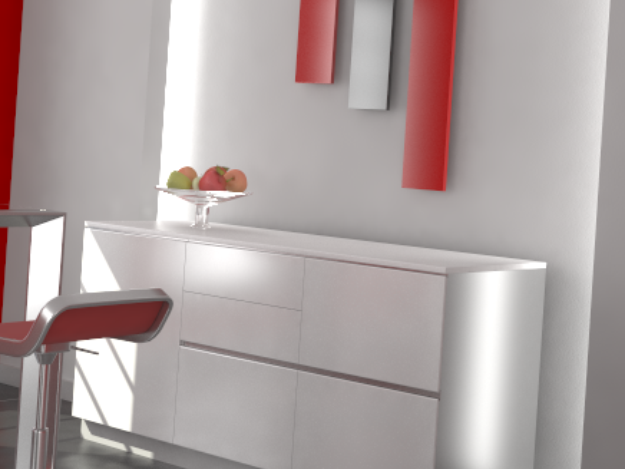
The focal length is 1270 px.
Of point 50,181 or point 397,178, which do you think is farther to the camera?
point 50,181

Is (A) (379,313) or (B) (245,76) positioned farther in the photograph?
(B) (245,76)

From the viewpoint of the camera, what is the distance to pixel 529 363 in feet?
14.6

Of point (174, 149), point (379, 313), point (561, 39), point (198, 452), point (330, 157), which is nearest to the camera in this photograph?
point (379, 313)

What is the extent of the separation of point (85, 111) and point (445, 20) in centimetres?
198

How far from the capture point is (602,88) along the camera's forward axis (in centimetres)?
440

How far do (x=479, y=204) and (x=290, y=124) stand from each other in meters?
1.03

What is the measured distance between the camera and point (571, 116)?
449cm

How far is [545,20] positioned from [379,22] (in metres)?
0.74

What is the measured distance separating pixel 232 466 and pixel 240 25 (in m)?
1.96

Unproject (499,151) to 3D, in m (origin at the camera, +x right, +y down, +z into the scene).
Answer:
(0.70, -0.31, 4.70)

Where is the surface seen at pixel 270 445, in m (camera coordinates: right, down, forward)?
(-0.14, 0.73, 4.55)

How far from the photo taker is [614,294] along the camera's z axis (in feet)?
13.6

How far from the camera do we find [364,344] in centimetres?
425

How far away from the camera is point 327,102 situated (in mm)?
5264

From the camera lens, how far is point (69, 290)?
6.06 meters

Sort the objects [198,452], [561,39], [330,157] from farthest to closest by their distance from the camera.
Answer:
1. [330,157]
2. [198,452]
3. [561,39]

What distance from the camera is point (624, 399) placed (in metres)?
4.14

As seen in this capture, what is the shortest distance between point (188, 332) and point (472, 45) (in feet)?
4.97

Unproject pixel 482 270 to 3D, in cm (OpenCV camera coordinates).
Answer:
(56, 12, 419)

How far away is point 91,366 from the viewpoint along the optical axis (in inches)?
205

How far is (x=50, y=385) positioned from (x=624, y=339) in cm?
182
